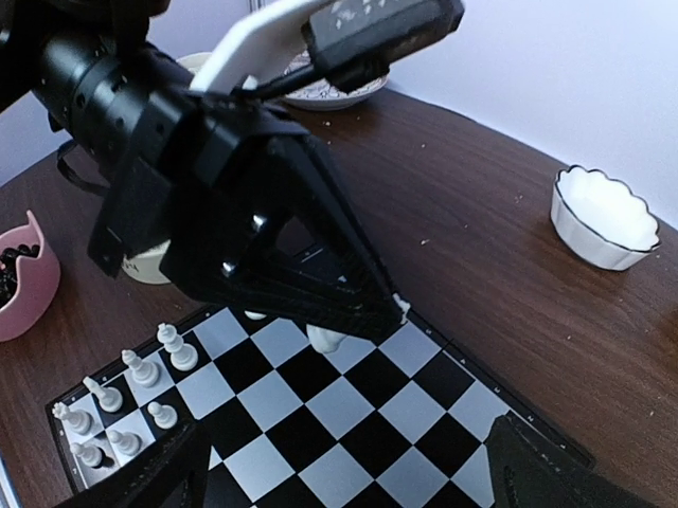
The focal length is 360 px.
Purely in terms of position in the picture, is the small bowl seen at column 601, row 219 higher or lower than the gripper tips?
higher

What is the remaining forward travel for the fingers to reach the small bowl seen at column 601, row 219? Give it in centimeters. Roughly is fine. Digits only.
27

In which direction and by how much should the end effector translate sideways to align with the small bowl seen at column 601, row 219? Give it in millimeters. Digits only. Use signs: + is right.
302

